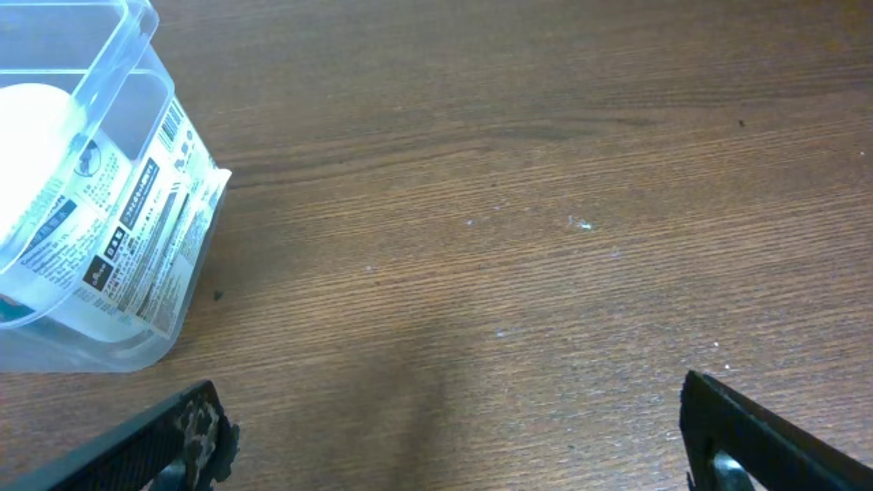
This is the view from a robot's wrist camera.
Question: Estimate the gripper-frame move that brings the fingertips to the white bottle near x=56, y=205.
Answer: left: 0.117 metres, up: 0.026 metres, forward: 0.056 metres

